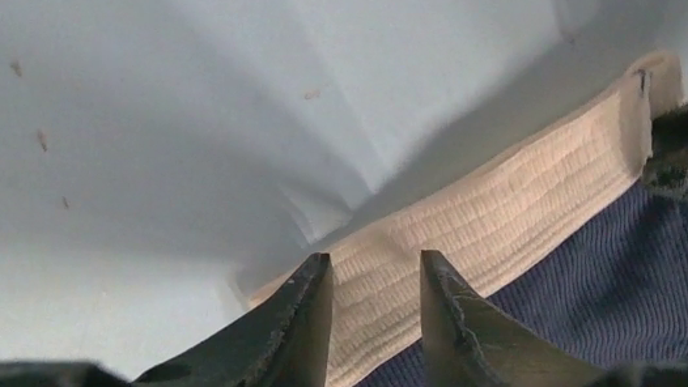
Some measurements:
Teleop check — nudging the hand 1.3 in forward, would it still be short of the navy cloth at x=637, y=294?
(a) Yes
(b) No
b
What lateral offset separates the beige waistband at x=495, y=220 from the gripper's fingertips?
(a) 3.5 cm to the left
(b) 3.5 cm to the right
b
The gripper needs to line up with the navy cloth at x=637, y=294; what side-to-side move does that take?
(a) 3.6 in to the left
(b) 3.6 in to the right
b
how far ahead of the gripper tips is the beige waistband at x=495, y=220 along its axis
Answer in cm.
1.6 cm.
